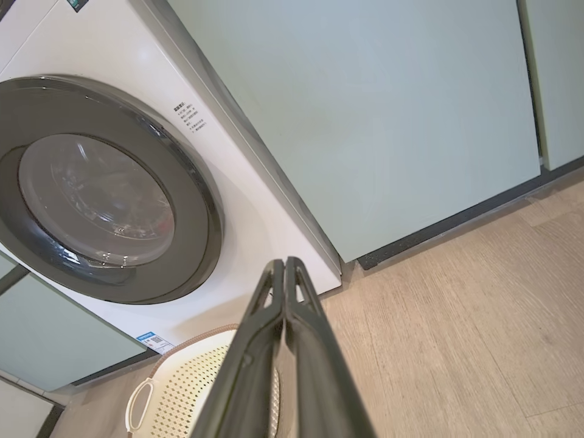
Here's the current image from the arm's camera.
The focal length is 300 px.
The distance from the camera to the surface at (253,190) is 544 mm.
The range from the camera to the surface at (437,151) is 524 mm.
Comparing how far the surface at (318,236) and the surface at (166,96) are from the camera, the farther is the surface at (318,236).
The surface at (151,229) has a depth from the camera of 605 mm.
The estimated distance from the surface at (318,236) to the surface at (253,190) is 190 mm.
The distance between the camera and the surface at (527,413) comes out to 391 mm.
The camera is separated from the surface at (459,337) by 506 mm.
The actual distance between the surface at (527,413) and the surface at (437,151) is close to 410 mm.
